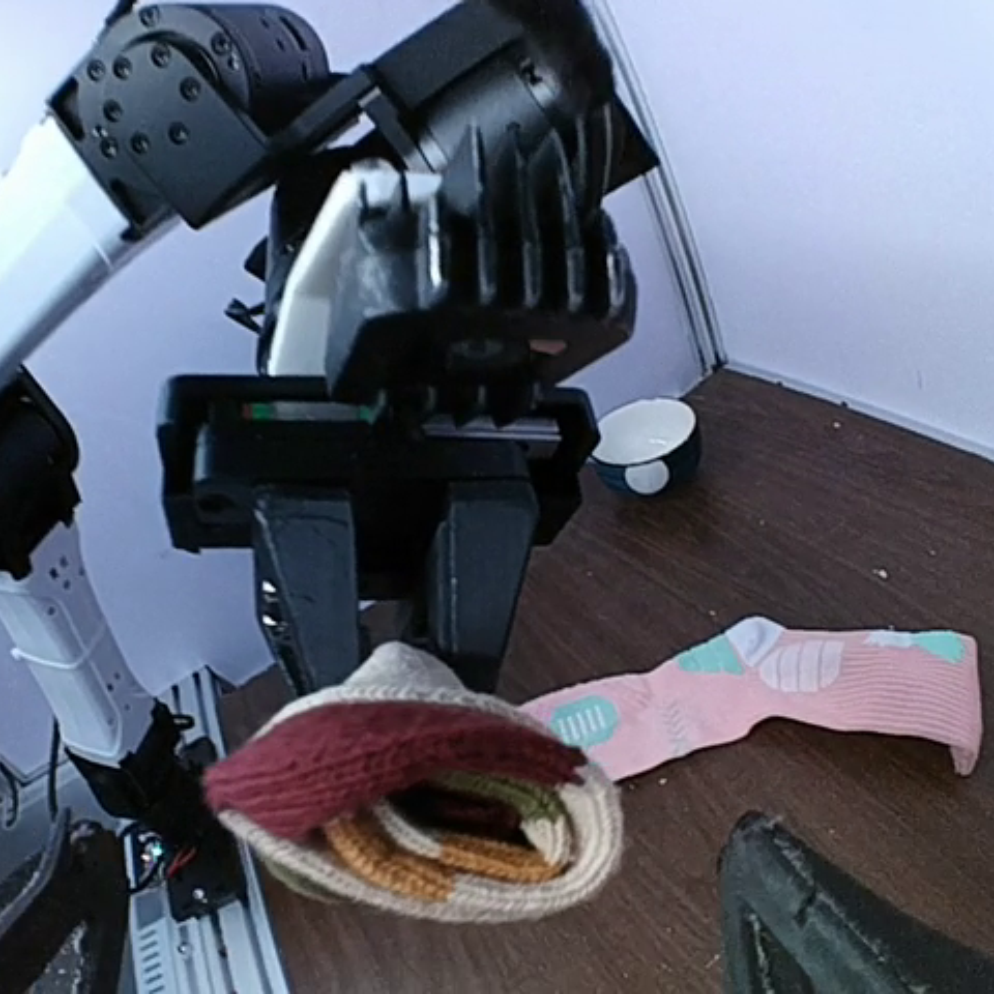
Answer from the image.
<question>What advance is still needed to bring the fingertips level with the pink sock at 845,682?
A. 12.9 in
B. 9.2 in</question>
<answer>B</answer>
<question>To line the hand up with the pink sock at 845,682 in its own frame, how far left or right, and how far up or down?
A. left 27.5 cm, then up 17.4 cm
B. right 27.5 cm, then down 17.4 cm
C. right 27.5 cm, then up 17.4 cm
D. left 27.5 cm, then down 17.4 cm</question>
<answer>B</answer>
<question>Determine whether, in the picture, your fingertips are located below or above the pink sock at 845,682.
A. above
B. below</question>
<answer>B</answer>
